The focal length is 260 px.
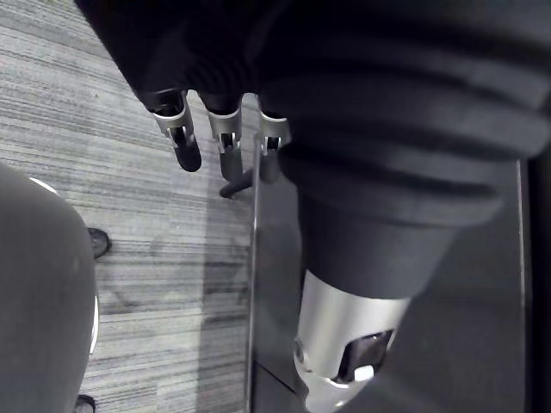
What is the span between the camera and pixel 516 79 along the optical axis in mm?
41

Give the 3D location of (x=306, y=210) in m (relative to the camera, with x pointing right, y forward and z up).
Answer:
(0.006, 0.067, 0.001)

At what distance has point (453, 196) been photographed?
54mm

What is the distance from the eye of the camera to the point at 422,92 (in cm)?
4.4

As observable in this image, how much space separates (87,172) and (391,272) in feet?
2.022

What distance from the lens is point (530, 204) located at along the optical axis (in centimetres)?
15.6

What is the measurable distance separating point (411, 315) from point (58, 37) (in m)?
0.747

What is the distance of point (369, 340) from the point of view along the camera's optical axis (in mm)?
73

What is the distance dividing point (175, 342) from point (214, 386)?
6.10 inches

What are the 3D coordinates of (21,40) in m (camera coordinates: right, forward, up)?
(-0.482, 0.469, 0.325)

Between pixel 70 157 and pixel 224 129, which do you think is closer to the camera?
pixel 224 129

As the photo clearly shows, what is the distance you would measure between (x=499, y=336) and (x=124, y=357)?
62.1cm

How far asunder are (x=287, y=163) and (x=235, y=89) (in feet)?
0.077

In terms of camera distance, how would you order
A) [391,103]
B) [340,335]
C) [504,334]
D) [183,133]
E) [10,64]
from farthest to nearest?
[10,64] > [504,334] > [183,133] > [340,335] > [391,103]

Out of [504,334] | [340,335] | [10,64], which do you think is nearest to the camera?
[340,335]

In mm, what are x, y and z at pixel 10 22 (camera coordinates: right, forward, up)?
(-500, 460, 355)

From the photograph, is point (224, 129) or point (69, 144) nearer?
point (224, 129)

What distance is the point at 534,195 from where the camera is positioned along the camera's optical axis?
0.509ft

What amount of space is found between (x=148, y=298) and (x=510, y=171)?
61.8 centimetres

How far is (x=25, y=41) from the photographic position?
0.472 m

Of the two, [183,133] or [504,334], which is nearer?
[183,133]

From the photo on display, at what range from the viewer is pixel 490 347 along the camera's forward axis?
6.58 inches

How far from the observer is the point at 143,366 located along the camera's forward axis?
21.42 inches
